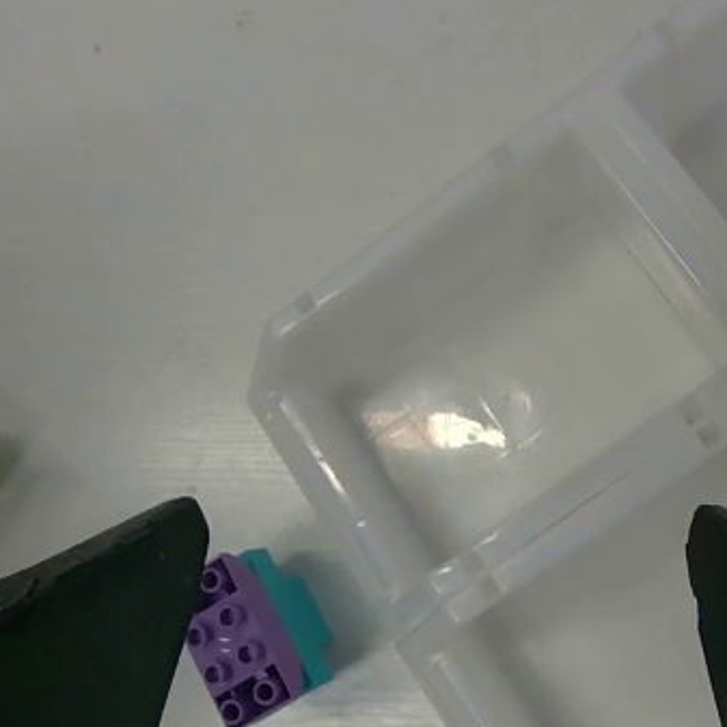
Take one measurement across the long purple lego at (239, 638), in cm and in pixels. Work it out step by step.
True size: about 3.6 cm
Endpoints: (195, 660), (279, 619)
Size in the image = sqrt((279 - 195)^2 + (660 - 619)^2) = 93 px
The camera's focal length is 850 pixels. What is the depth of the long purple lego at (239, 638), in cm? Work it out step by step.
Depth = focal length * true size / size in the image = 850 * 3.6 / 93 = 32.9 cm
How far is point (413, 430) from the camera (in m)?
0.37
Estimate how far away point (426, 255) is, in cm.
31.3
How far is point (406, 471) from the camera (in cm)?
37.1
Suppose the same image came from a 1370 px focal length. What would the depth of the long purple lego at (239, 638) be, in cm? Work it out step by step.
Depth = focal length * true size / size in the image = 1370 * 3.6 / 93 = 53.0 cm
